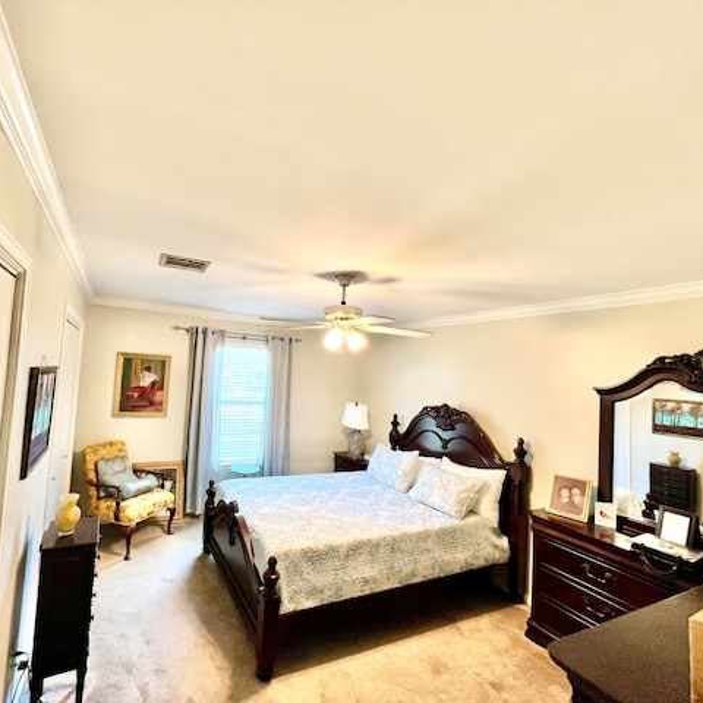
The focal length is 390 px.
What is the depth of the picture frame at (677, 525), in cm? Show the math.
Edges: (657, 527), (697, 527)
Real size ≈ 24.1 cm
Apparent size = 697 − 657 = 40 px
Distance = focal length × real size ÷ apparent size = 390 × 24.1 ÷ 40 = 235.0 cm
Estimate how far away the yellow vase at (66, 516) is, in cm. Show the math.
Edges: (69, 492), (69, 535)
Real size ≈ 23.3 cm
Apparent size = 535 − 492 = 43 px
Distance = focal length × real size ÷ apparent size = 390 × 23.3 ÷ 43 = 211.3 cm
